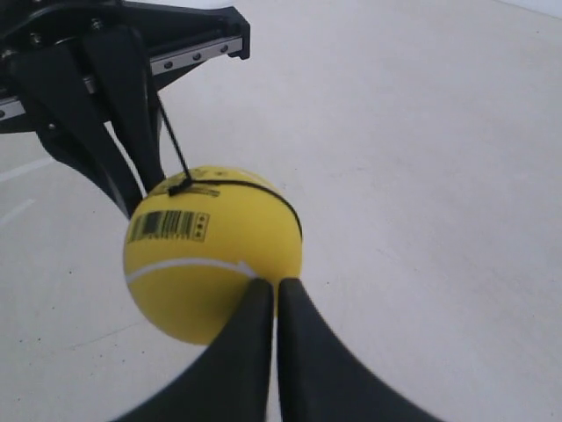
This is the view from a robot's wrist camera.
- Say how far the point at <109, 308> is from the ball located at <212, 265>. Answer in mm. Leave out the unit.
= 221
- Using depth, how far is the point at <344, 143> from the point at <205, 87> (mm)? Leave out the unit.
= 253
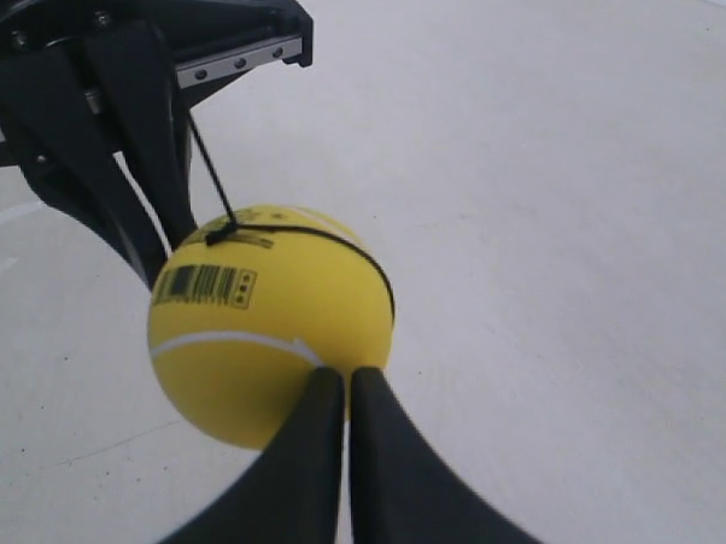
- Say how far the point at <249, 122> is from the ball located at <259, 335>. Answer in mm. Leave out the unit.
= 457
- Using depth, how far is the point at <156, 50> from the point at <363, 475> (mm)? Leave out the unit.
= 136
